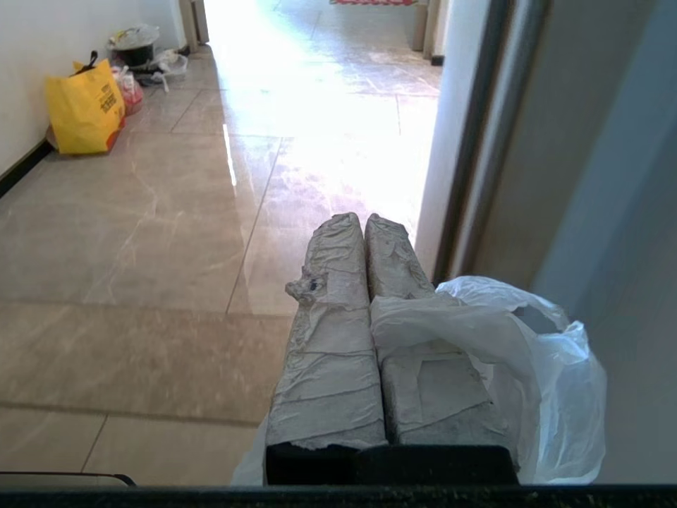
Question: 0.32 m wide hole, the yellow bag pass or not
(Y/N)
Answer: Y

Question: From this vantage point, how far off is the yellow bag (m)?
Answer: Around 1.43 m

